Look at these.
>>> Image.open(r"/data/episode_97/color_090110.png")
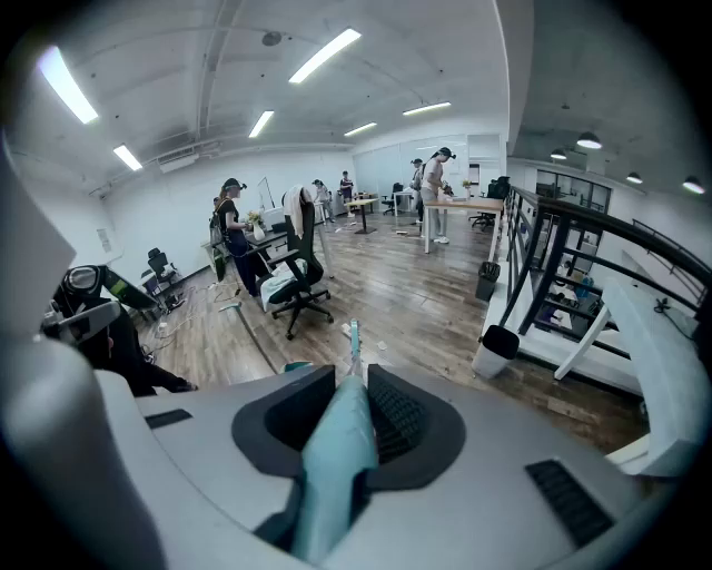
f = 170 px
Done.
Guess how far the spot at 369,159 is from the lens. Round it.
Looks like 5.3 metres.
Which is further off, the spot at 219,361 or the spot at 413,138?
The more distant is the spot at 413,138.
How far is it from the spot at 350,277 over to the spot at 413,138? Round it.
approx 5.0 metres
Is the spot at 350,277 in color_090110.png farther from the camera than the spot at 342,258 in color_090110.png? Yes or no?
no
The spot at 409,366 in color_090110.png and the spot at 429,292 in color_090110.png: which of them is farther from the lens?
It's the spot at 429,292 in color_090110.png.
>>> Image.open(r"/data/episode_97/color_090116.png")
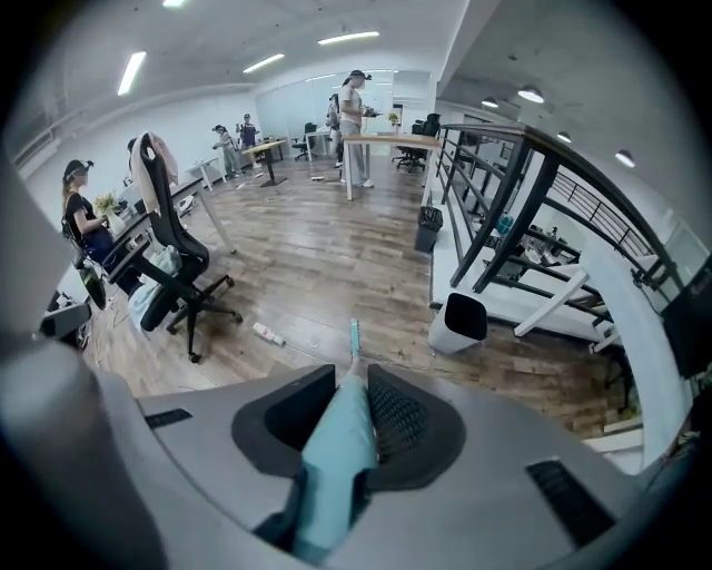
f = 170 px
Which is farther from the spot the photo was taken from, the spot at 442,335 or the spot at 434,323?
The spot at 434,323 is further away.
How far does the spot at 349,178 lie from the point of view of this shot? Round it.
I'd estimate 1.8 metres.
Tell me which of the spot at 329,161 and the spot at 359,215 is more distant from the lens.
The spot at 329,161, it's more distant.
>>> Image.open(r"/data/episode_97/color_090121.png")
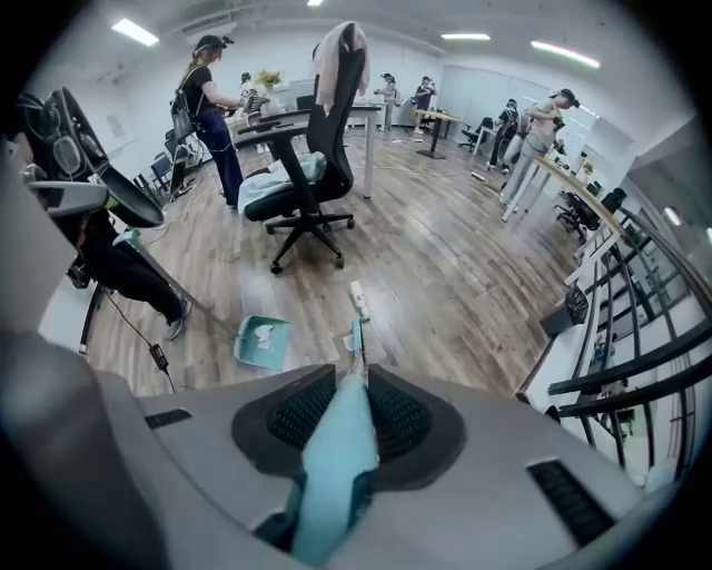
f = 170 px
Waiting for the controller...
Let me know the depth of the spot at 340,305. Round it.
Maybe 0.9 metres.
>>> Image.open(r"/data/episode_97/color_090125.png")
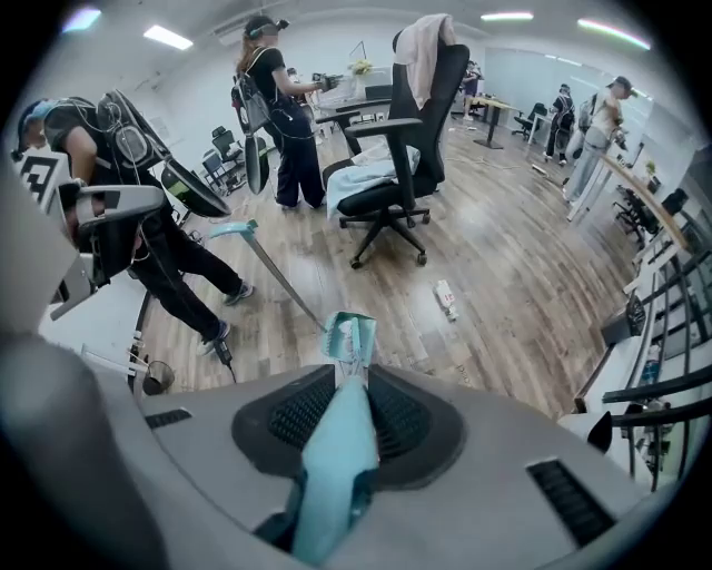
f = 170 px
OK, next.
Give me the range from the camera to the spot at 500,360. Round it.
I'd estimate 0.6 metres.
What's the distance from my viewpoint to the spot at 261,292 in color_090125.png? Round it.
1.1 metres from the camera.
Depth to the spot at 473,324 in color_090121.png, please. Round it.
Estimated at 0.8 metres.
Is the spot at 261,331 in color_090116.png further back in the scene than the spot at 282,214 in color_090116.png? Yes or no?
no
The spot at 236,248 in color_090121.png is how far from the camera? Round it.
It's about 1.1 metres away.
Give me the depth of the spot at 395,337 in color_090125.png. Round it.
Roughly 0.8 metres.
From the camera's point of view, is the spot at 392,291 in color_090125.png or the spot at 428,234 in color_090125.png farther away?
The spot at 428,234 in color_090125.png is deeper.
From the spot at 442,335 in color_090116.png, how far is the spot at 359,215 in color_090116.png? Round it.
Somewhere around 1.5 metres.
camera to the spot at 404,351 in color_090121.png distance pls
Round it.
It's 0.8 metres away.
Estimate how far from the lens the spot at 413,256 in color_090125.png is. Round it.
Maybe 1.0 metres.
